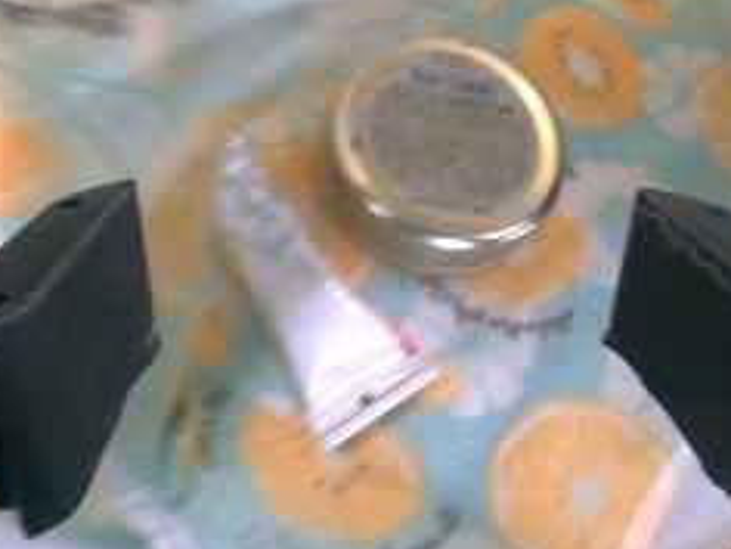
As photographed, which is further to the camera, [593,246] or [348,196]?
[593,246]

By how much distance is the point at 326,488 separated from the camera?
15.6cm

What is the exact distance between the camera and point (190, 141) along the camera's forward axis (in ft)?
0.625

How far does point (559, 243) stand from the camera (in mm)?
212

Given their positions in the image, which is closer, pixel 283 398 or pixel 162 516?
pixel 162 516

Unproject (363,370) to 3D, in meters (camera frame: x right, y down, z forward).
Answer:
(-0.001, 0.024, 0.171)

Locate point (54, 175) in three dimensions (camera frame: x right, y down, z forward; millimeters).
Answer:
(-82, -26, 174)

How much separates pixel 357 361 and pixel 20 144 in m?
0.106

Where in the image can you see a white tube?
[323,314]

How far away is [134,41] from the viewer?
0.648 feet

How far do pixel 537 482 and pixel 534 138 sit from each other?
9.6 centimetres

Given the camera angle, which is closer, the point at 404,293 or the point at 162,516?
the point at 162,516

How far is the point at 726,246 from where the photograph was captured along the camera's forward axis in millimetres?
90

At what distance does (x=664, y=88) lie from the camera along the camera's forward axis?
24.4cm

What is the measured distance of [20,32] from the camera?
7.42 inches

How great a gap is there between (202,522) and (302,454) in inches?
1.12

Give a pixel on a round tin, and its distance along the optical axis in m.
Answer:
(444, 150), 0.187 m

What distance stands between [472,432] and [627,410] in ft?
0.159

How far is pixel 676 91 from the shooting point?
24.4 centimetres
